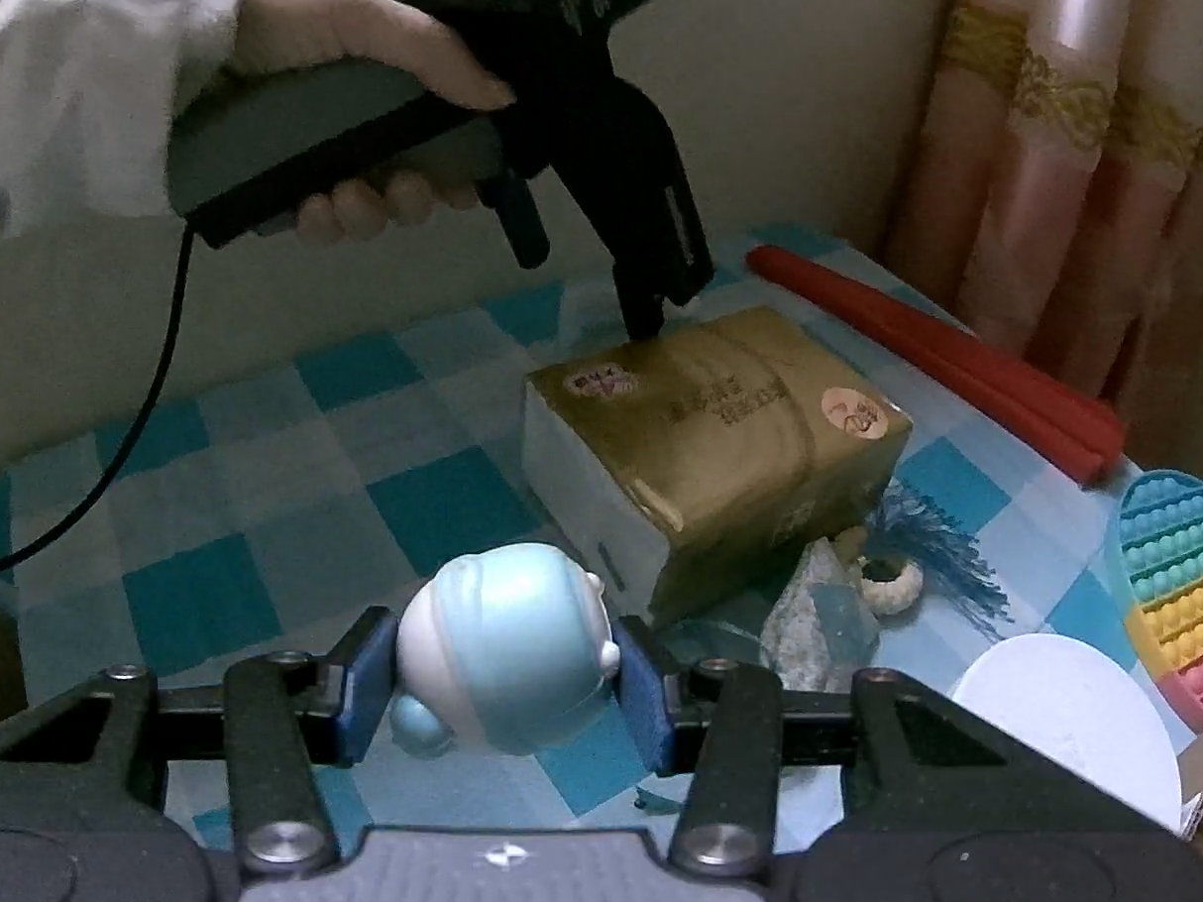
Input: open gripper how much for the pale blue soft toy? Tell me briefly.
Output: It's about 40 mm across.
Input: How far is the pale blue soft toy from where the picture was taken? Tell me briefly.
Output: 123 mm or so.
